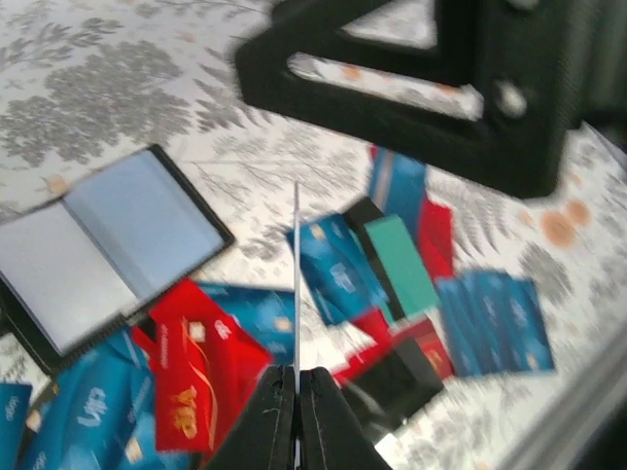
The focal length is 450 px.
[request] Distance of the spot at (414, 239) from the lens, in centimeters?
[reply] 40.3 centimeters.
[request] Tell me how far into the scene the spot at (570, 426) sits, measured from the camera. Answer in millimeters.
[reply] 391 millimeters.
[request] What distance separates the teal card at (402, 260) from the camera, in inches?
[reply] 15.3 inches.
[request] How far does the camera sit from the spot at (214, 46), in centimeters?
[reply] 40.2 centimeters.
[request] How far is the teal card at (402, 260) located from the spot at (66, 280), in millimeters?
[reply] 261 millimeters.
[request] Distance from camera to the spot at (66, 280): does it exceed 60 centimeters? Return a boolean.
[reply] False
